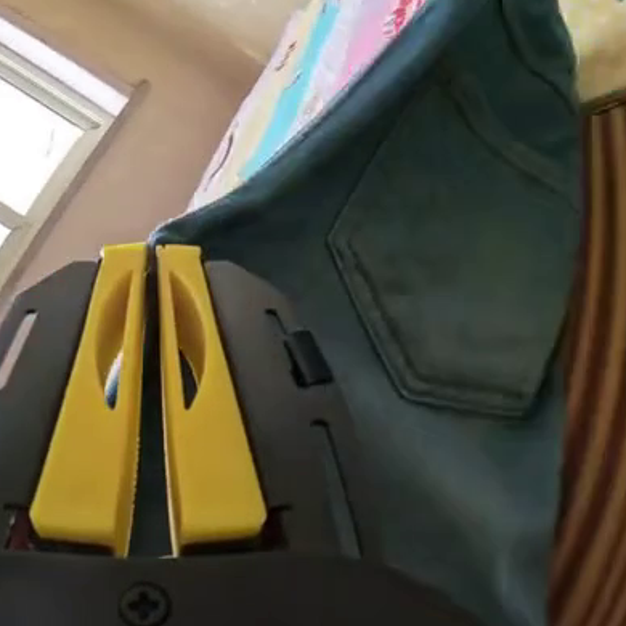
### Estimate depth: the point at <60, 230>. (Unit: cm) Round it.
110 cm

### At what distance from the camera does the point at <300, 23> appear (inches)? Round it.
38 in

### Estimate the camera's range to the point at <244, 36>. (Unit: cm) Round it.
121 cm

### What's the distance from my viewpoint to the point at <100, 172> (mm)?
1159 mm

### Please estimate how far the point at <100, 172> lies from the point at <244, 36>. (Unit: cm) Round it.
62 cm

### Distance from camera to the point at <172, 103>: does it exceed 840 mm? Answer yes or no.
Yes

